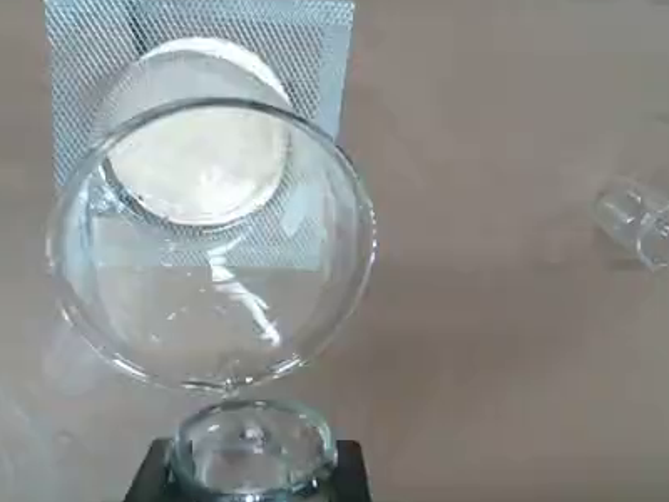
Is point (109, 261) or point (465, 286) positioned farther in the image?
point (465, 286)

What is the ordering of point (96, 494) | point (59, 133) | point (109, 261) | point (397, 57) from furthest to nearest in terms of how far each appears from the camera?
point (96, 494), point (397, 57), point (109, 261), point (59, 133)

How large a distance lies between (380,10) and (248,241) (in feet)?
0.637

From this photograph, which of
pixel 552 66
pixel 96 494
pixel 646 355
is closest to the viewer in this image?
pixel 552 66

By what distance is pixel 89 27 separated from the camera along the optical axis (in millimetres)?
251

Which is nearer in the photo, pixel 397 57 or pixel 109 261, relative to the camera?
pixel 109 261

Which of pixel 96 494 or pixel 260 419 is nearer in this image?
pixel 260 419

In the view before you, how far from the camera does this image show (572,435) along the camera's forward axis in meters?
0.626

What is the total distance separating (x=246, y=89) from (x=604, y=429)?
20.55 inches

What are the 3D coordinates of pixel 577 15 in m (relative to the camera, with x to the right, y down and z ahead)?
(0.165, -0.160, 0.447)

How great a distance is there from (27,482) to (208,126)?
0.372 metres

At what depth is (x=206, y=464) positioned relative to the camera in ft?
0.453

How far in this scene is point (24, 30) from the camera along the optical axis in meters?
0.362

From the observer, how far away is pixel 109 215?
283 mm

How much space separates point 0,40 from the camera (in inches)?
14.20

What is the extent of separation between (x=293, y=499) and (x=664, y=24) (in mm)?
463

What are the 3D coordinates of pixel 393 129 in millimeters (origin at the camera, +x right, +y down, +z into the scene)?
(40, -84, 448)

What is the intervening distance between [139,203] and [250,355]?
0.107 metres

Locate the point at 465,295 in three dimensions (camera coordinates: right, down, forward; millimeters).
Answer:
(104, 35, 524)

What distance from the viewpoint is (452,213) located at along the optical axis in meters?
0.489

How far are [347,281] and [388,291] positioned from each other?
29.6 cm

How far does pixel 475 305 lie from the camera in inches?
20.90

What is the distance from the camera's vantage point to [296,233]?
314mm
